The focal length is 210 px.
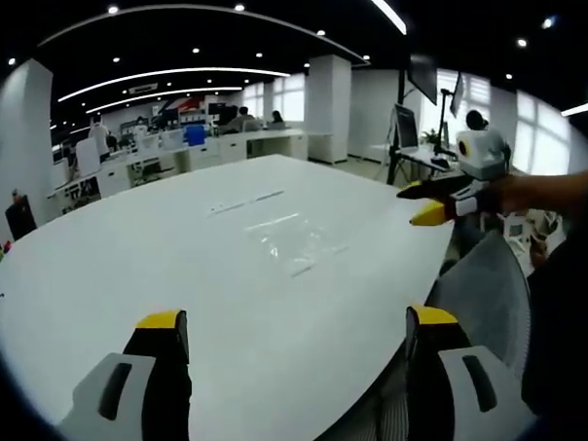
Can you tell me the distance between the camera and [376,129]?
177.54 inches

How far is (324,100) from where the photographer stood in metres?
4.16

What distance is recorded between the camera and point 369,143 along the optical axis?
4760mm

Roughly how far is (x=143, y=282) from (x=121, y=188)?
204.0 centimetres

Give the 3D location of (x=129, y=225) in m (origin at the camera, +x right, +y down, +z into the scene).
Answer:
(-0.534, 0.019, 0.517)

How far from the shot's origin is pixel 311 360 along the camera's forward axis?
0.23 meters

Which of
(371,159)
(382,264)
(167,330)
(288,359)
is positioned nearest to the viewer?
(167,330)

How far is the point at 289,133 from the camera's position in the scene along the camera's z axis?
10.859 feet

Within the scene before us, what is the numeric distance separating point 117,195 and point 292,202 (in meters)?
0.91

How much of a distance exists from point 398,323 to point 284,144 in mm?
3420

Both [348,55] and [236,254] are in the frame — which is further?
[348,55]

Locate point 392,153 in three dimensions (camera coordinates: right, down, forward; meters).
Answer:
(0.528, -0.356, 0.973)

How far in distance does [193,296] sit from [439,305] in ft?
1.46

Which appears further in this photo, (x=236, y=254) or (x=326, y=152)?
(x=326, y=152)

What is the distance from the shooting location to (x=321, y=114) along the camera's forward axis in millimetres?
4337

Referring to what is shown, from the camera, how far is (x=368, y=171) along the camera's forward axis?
412.1 centimetres

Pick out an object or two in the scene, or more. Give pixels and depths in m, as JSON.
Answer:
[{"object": "resealable bag", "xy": [297, 239], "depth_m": 0.486}]

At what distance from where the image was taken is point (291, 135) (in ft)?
10.56
